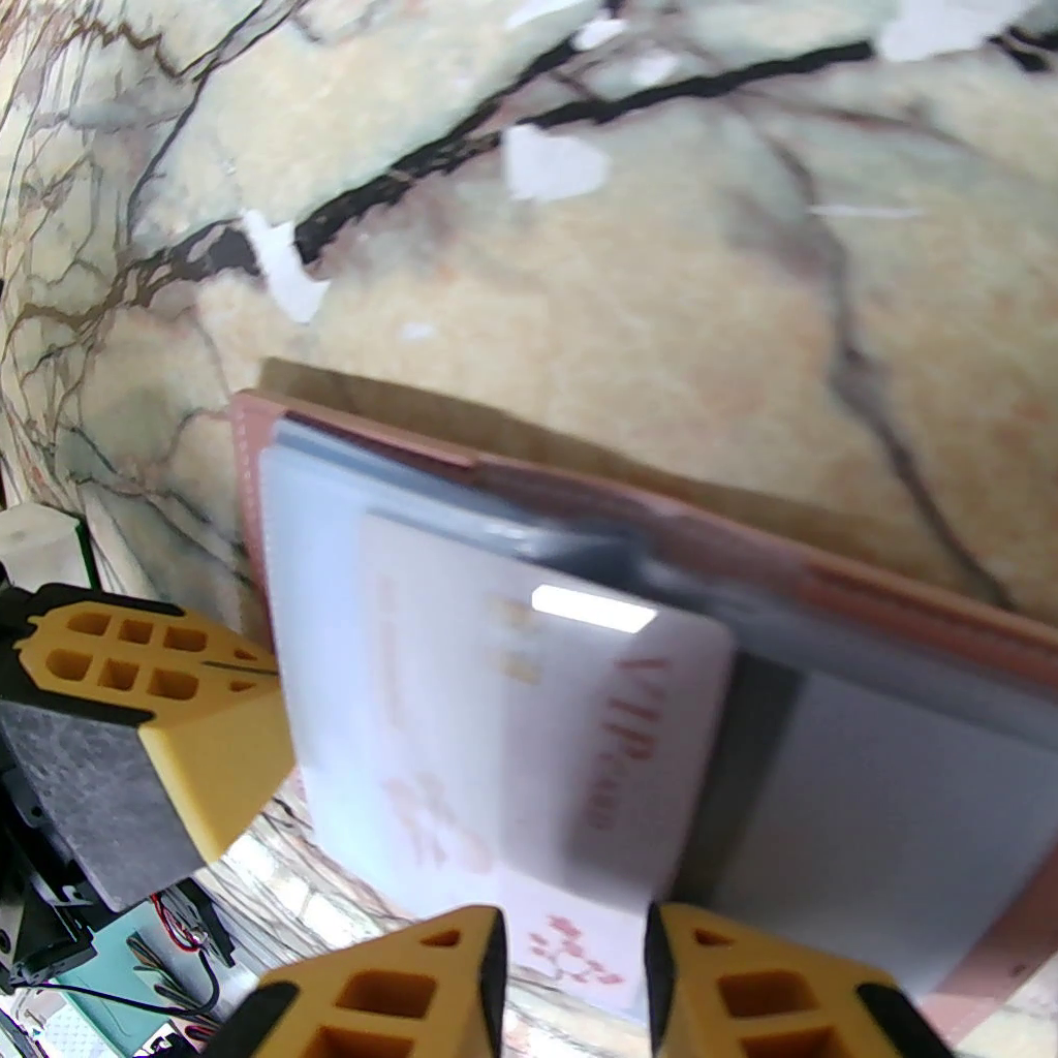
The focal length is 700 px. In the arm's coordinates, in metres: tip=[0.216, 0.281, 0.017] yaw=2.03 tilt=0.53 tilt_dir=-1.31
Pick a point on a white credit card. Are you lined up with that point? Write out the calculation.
White credit card: at (564, 743)
Going straight down, the gripper lands at: (617, 854)
Gap right in the picture ≈ -0.008 m
Gap up in the picture ≈ 0.018 m
Picture right, in the arm's axes = (cos(yaw), sin(yaw)) = (cos(2.03), sin(2.03)) = (-0.443, 0.896)
Picture up, in the arm's axes = (-sin(yaw), cos(yaw)) = (-0.896, -0.443)
Move = gap right × picture right + gap up × picture up = -0.008 × (-0.443, 0.896) + 0.018 × (-0.896, -0.443) = (-0.013, -0.015) m
New position = tip + move = (0.216, 0.281) + (-0.013, -0.015) = (0.203, 0.266) m
Distance to move = √((-0.013)² + (-0.015)²) = 0.01985 m
Lined up (within 0.02 m)? 0.01985 < 0.02, so yes
